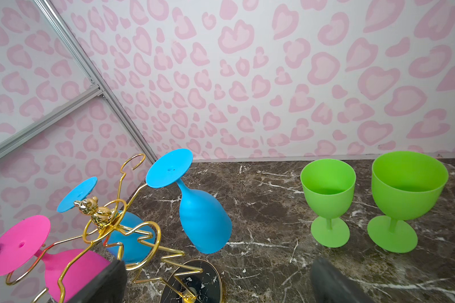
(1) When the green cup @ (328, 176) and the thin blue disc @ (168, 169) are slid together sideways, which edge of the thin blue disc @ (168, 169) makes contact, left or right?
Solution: right
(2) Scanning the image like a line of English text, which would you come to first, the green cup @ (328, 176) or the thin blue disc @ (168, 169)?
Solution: the thin blue disc
